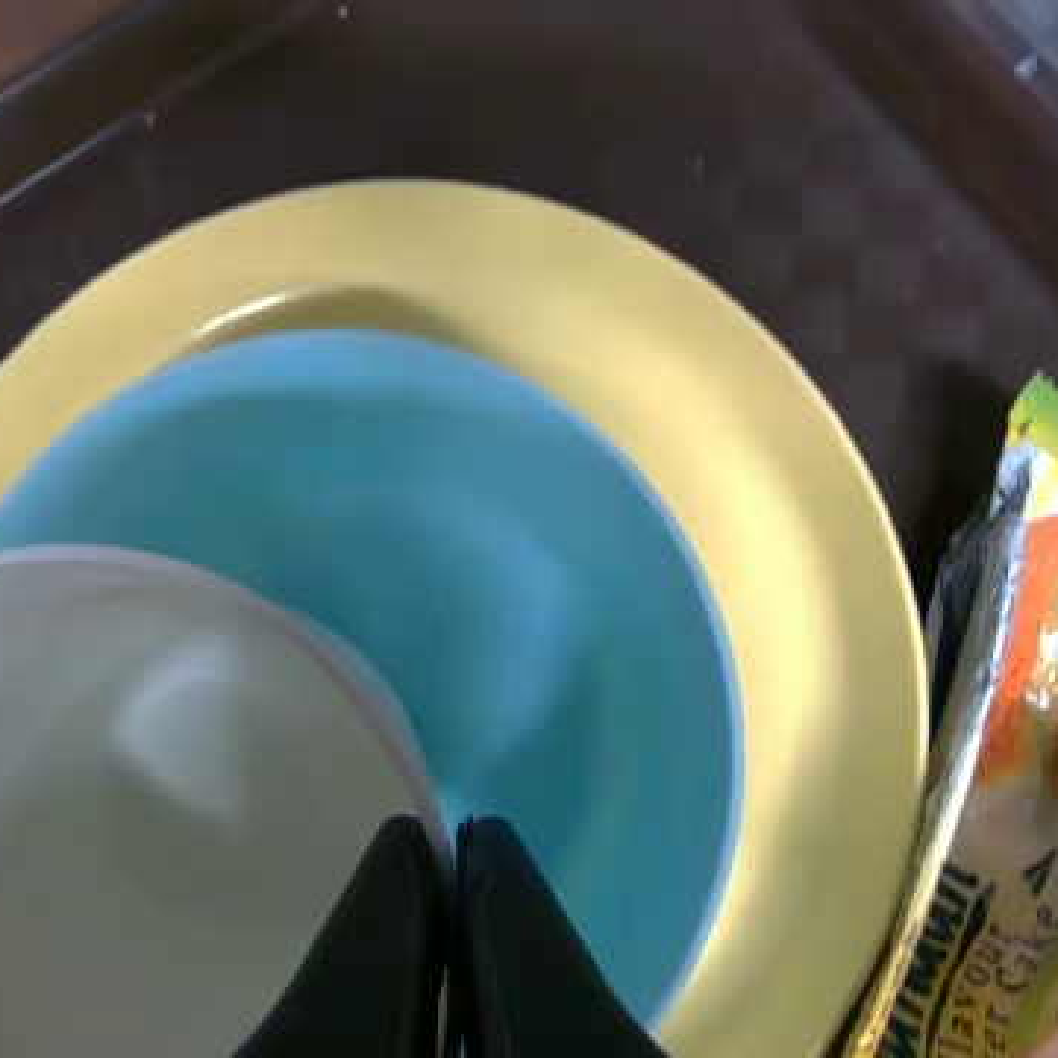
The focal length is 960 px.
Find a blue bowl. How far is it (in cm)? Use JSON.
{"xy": [339, 465], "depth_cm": 15.8}
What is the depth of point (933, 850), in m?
0.145
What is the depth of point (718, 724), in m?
0.138
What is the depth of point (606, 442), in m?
0.136
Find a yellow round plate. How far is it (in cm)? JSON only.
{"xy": [456, 263], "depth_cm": 18.4}
